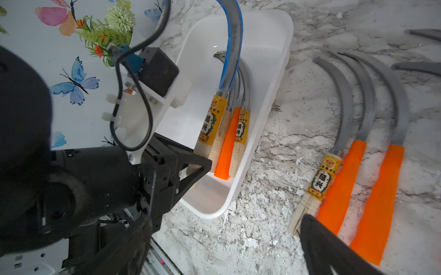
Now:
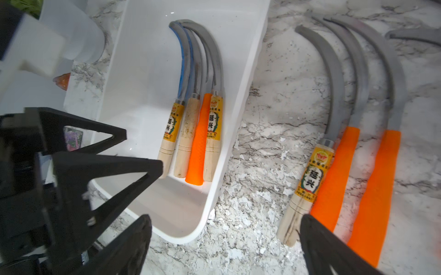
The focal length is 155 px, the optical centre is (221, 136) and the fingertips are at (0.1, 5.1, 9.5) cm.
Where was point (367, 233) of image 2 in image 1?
[370, 234]
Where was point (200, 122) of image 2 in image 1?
[230, 129]
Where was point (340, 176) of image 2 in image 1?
[347, 181]
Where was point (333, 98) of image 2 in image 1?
[343, 116]
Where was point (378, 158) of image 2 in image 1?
[383, 169]
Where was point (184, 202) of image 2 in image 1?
[211, 193]
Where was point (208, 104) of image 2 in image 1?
[237, 116]
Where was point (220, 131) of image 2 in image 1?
[245, 137]
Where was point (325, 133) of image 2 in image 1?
[335, 144]
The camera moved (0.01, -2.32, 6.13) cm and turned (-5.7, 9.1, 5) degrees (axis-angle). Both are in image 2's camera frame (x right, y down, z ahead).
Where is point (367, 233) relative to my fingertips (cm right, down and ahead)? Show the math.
Same point in image 1: (370, 234)
Lens distortion: small
With the camera's turn undone = (370, 234) rotated by (5.7, -9.1, -5) degrees = (329, 194)
Shift in y = 194 - 233 = -39 px
Pixels from centre = 194 - 136 = 58 px
Depth = (focal length · move down - pixels from centre · move ahead) / shift = (155 · (-2.32) - 58 · 6.13) / (-39) = (-359.6 - 355.54) / (-39) = -715.14 / (-39) = 18.3 cm
Right of the camera ≈ 17.3 cm
Down from the camera ≈ 10.8 cm
Offset = (right, down, depth) - fingertips = (17.3, 10.8, 18.3) - (0.1, 5.1, 9.5) = (17.2, 5.7, 8.8) cm
If I closed now, would that point be between the fingertips? no
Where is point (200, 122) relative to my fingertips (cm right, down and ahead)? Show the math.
Same point in image 1: (230, 129)
Lens distortion: small
With the camera's turn undone = (230, 129) rotated by (5.7, -9.1, -5) degrees = (204, 114)
Shift in y = 114 - 122 = -8 px, too small to triangulate
Depth ≈ 25.1 cm
Right of the camera ≈ -3.4 cm
Down from the camera ≈ -2.1 cm
Offset = (right, down, depth) - fingertips = (-3.4, -2.1, 25.1) - (0.1, 5.1, 9.5) = (-3.5, -7.2, 15.6) cm
If I closed now, would that point be between the fingertips? no
